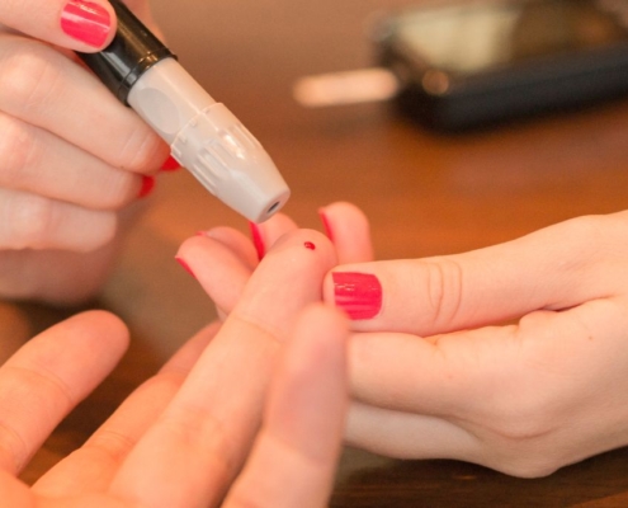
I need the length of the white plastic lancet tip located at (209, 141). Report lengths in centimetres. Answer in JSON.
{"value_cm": 4.4}

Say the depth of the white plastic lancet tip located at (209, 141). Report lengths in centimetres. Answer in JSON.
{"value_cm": 27.2}

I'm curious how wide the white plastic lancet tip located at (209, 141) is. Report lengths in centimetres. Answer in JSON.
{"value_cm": 1.6}

